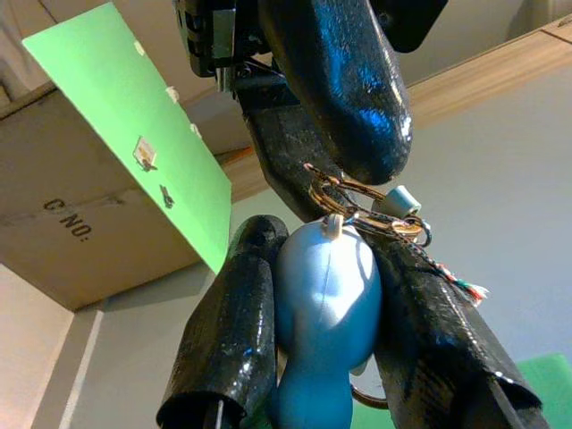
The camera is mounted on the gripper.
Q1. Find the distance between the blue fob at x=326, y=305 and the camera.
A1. 2.6 inches

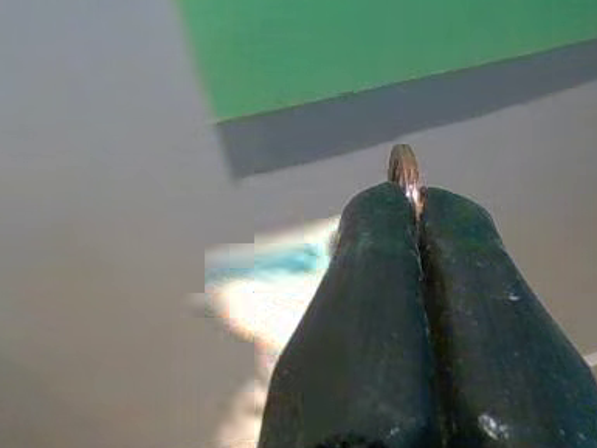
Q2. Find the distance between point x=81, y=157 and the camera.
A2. 22.2 inches

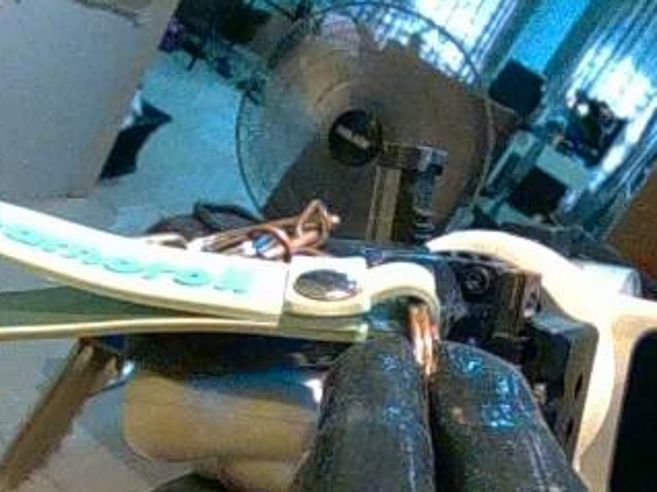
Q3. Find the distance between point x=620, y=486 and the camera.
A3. 6.0 inches

